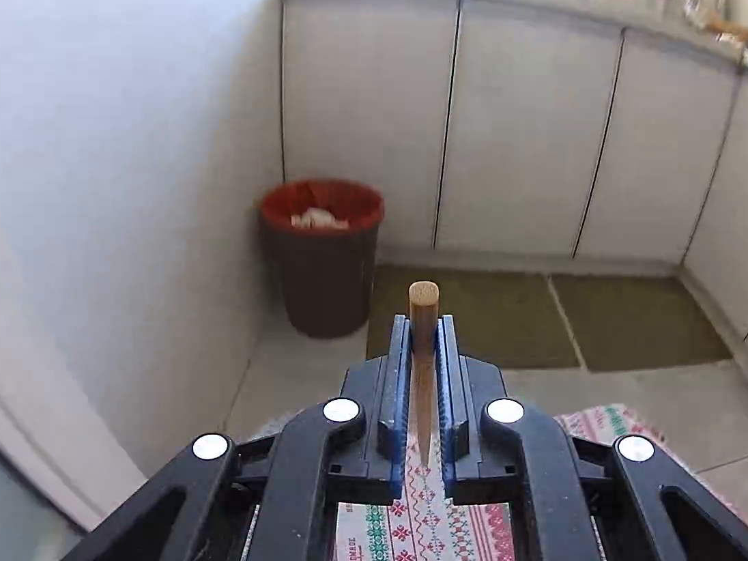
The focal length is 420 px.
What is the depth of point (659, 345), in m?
0.973
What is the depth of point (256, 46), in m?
0.722
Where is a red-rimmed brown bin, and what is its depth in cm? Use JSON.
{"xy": [322, 265], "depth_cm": 83.5}
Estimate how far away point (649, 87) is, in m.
0.927
